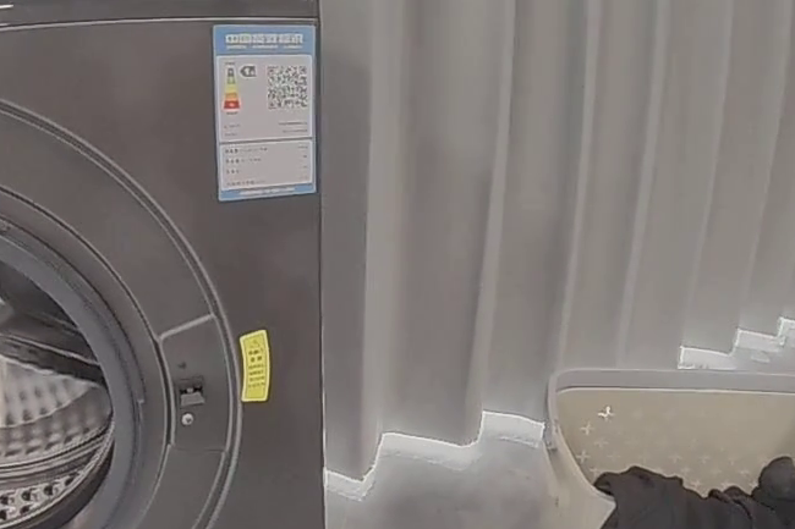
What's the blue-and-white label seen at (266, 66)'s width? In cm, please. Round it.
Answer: 6 centimetres.
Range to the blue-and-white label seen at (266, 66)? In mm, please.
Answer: 382 millimetres.
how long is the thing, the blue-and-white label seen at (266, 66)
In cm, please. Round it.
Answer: 11 centimetres.
